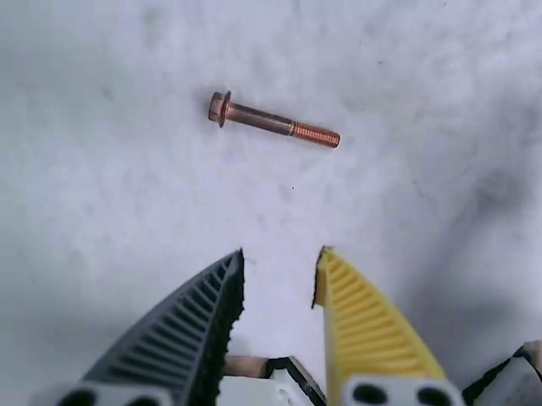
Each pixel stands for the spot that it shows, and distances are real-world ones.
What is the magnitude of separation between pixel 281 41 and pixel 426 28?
0.257 feet

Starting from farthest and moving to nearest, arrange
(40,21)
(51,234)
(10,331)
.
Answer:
(10,331)
(51,234)
(40,21)

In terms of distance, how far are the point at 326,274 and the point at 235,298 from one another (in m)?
0.029

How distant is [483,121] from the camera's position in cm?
22.4

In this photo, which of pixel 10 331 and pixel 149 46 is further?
pixel 10 331

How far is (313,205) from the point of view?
0.784ft

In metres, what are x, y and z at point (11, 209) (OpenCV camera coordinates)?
(-0.160, 0.003, 0.236)

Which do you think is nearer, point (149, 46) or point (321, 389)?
point (149, 46)

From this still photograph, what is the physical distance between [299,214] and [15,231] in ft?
0.585

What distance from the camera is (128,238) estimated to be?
0.244 metres

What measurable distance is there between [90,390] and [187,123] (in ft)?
0.555

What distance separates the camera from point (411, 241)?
0.814 ft

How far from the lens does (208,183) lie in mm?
233

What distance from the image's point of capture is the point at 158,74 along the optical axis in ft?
0.695

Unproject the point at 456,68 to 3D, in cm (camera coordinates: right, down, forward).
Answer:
(10.3, -7.5, 21.4)

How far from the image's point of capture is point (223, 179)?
23.2cm

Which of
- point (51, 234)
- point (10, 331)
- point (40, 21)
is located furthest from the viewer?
point (10, 331)

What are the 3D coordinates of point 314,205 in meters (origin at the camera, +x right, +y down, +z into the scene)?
(0.027, 0.001, 0.239)

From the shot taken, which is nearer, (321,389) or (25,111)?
(25,111)

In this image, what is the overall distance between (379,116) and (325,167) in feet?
0.140

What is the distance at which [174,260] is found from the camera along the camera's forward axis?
0.250 metres

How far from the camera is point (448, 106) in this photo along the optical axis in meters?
0.221

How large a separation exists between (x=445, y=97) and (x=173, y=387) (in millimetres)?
209
